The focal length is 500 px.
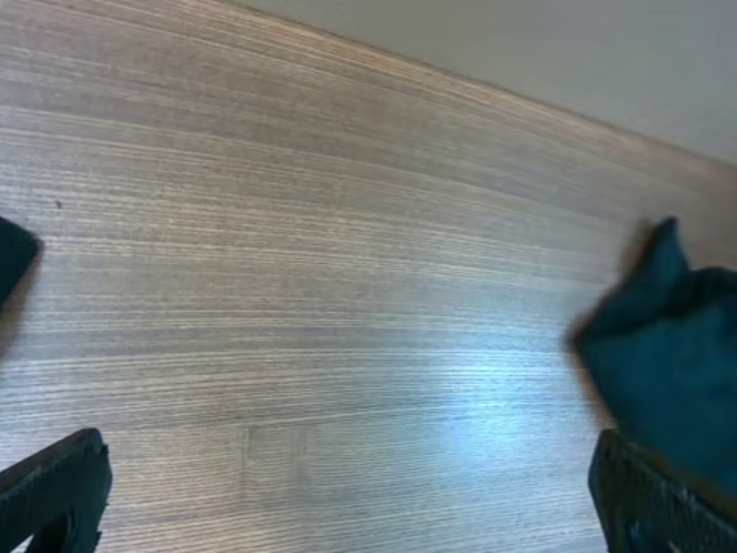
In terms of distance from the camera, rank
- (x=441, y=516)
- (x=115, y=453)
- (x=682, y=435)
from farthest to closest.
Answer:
(x=682, y=435)
(x=441, y=516)
(x=115, y=453)

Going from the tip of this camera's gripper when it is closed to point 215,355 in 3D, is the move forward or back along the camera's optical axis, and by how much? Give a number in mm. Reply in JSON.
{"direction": "forward", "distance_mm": 207}

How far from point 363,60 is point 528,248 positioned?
208 millimetres

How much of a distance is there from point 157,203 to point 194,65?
0.099 meters

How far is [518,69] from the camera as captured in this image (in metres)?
0.421

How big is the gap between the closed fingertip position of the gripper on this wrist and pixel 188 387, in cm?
22.5

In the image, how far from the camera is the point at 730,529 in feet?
0.207

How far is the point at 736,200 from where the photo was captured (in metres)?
0.606

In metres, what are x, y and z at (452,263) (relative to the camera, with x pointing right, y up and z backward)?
(0.066, 0.010, -0.395)

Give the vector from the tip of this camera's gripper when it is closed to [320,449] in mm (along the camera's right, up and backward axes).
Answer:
(-28, -79, -228)

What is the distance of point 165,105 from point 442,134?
21.5 centimetres

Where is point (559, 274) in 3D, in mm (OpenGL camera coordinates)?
(170, 2, -448)

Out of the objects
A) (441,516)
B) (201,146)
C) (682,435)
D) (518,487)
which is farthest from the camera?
(682,435)

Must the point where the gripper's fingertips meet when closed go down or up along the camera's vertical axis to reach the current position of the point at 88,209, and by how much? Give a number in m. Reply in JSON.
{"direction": "up", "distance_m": 0.073}

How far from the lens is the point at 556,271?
447 millimetres

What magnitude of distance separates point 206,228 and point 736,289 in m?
0.513

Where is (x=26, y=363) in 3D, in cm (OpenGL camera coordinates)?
(-18.2, -4.6, -25.7)

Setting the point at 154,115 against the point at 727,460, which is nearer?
the point at 154,115

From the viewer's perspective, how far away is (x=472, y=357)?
15.38 inches

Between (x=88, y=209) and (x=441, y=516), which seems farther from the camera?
(x=441, y=516)

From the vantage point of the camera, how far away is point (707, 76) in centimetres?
42.2

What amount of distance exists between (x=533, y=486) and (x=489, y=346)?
11.7cm

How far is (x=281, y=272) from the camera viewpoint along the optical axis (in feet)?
1.083

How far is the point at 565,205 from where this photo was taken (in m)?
0.467

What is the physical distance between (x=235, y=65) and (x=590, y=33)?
25.9 centimetres

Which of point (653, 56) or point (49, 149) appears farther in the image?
point (653, 56)

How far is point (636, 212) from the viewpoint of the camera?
51.3cm
